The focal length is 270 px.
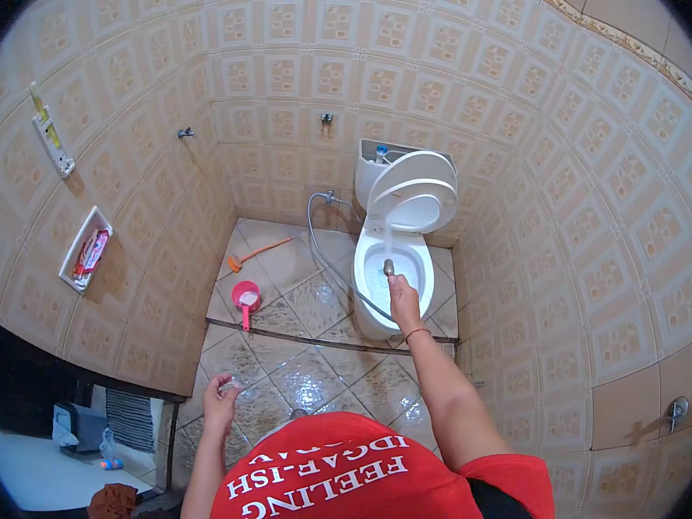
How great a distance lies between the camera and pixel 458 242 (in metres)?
1.621

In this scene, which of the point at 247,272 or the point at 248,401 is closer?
the point at 248,401

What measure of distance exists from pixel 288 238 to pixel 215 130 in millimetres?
807

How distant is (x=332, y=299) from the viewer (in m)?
1.468

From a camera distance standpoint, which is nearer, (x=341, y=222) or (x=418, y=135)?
(x=418, y=135)

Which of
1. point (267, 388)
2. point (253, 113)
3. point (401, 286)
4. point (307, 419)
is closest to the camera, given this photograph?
point (307, 419)

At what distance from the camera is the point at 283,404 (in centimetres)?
116.7

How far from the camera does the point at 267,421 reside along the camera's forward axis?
3.562ft

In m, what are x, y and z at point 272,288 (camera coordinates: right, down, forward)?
(-0.412, 0.162, 1.451)

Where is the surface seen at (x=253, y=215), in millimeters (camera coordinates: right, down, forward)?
(-611, -293, 1661)

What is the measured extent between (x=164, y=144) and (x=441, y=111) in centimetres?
109.5

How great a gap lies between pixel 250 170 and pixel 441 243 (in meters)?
1.321

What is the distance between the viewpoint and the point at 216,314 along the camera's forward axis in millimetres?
1313

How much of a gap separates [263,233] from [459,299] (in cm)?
128.8

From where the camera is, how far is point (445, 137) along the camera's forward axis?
1.053 metres

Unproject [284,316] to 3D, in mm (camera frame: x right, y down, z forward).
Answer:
(-331, 304, 1377)

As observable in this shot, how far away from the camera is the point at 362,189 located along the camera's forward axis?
3.516ft

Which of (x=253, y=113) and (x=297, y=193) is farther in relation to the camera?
(x=297, y=193)

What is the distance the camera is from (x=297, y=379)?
1252mm

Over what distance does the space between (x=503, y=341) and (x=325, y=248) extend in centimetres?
115.7

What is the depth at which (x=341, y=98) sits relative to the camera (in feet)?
3.082

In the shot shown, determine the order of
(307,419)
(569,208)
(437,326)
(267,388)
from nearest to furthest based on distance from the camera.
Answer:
(307,419) < (569,208) < (267,388) < (437,326)

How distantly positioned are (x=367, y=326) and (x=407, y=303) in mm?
648
